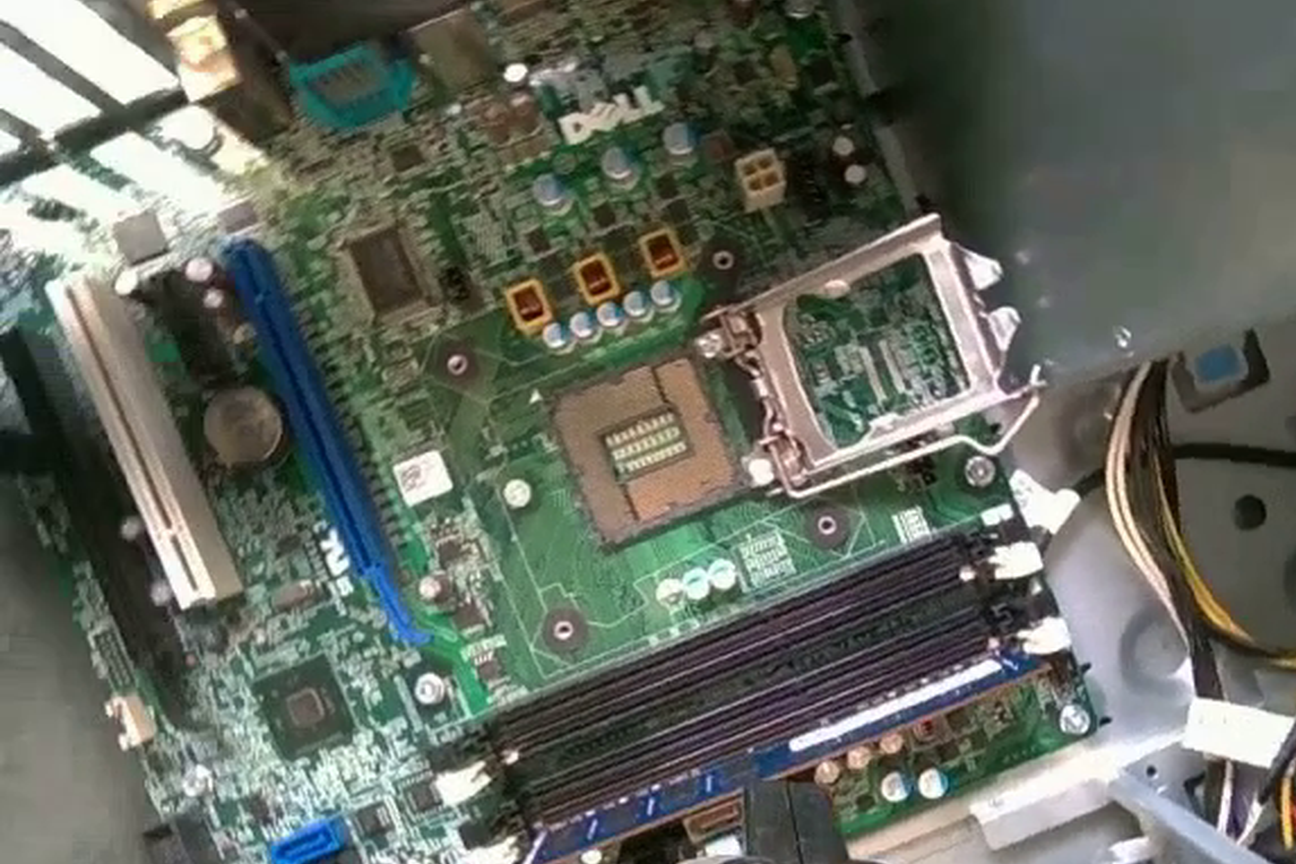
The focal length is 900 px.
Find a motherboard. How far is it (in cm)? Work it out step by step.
Position in the image: (525, 489)
Edge pixels: (68, 590), (998, 315)
Size in the image = sqrt((998 - 68)^2 + (590 - 315)^2) = 970 px
True size ≈ 24.7 cm
Depth = focal length * true size / size in the image = 900 * 24.7 / 970 = 22.9 cm
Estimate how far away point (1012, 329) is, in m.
0.208
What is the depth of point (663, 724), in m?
0.234
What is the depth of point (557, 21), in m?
0.230
